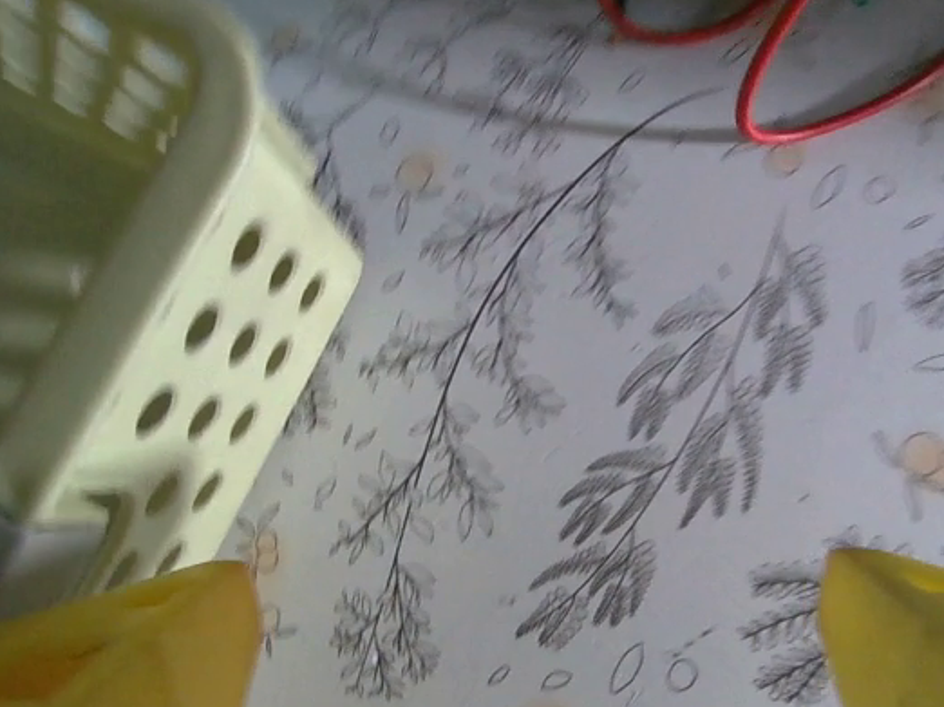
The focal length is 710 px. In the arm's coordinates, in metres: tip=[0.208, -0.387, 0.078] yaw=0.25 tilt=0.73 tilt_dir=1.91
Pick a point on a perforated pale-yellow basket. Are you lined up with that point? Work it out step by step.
Perforated pale-yellow basket: pixel (149, 277)
Going straight down, the gripper lands at: (558, 567)
Error right in the picture ≈ -0.043 m
Error up in the picture ≈ 0.038 m
Picture right, in the arm's axes = (cos(yaw), sin(yaw)) = (cos(0.25), sin(0.25)) = (0.969, 0.247)
Picture up, in the arm's axes = (-sin(yaw), cos(yaw)) = (-0.247, 0.969)
Move = error right × picture right + error up × picture up = -0.043 × (0.969, 0.247) + 0.038 × (-0.247, 0.969) = (-0.051, 0.026) m
New position = tip + move = (0.208, -0.387) + (-0.051, 0.026) = (0.157, -0.361) m
Length of the move = √((-0.051)² + 0.026²) = 0.057 m
Lined up (within 0.02 m)? 0.057 ≥ 0.02, so no
